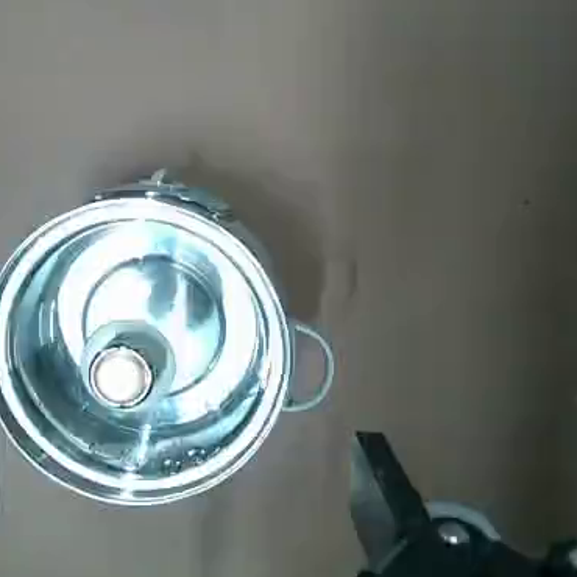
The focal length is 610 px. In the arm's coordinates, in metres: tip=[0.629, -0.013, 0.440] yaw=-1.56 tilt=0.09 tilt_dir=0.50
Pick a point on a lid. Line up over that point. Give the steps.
Lid: pixel (136, 342)
Where the gripper would land: (225, 282)
Offset right in the image ≈ -0.059 m
Offset up in the image ≈ -0.031 m
Image right, in the arm's axes = (cos(yaw), sin(yaw)) = (cos(-1.56), sin(-1.56)) = (0.011, -1.000)
Image up, in the arm's axes = (-sin(yaw), cos(yaw)) = (1.000, 0.011)
Move = offset right * image right + offset up * image up = -0.059 * (0.011, -1.000) + (-0.031) * (1.000, 0.011) = (-0.032, 0.059) m
Target = tip + move = (0.629, -0.013) + (-0.032, 0.059) = (0.597, 0.046) m
Distance to move = sqrt((-0.032)^2 + 0.059^2) = 0.067 m
Lined up before the move (within 0.02 m)? 0.067 >= 0.02, so no
